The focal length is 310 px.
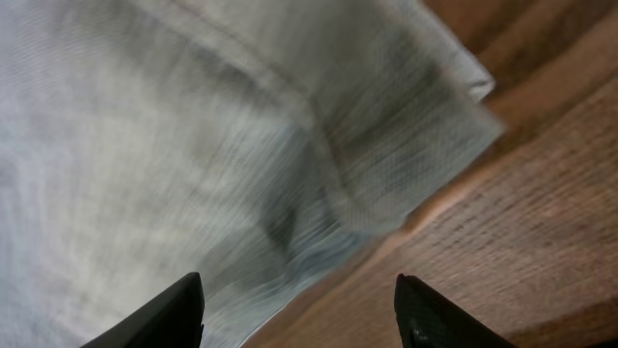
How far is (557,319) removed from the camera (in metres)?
0.108

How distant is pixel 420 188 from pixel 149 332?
75 mm

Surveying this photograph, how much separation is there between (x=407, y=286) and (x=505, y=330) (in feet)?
0.218

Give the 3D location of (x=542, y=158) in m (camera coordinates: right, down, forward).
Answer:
(0.058, -0.004, 0.076)

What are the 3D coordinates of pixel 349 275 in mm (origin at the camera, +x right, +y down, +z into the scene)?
(17, 40, 123)

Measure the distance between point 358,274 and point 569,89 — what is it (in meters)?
0.087

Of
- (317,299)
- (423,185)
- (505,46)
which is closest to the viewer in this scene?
(505,46)

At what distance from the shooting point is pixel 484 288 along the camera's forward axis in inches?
4.27

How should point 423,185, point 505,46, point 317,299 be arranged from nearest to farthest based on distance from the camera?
point 505,46, point 423,185, point 317,299

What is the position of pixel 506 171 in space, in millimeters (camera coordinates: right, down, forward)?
(52, 0, 81)

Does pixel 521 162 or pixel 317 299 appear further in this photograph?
pixel 317 299

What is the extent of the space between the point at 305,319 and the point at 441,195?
0.320 ft

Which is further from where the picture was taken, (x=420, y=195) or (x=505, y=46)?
(x=420, y=195)

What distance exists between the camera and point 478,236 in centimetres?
9.6

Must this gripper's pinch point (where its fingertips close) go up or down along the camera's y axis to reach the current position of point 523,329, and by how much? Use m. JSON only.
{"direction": "down", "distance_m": 0.024}

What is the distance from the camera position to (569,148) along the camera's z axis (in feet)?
0.240

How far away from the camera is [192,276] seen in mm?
87

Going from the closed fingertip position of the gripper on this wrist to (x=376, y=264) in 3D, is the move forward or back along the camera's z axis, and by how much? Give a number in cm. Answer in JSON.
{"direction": "forward", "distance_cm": 2.1}

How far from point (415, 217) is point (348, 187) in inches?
0.94

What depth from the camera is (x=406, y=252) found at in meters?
0.108

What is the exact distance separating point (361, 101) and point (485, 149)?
0.110 ft

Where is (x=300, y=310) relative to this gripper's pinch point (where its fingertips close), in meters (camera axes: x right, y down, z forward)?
(-0.002, 0.030, 0.053)

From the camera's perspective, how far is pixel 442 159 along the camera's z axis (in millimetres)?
83

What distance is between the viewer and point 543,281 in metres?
0.100

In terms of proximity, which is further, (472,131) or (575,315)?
(575,315)

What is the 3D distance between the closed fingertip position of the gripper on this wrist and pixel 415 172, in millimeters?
47

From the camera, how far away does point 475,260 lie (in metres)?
0.102
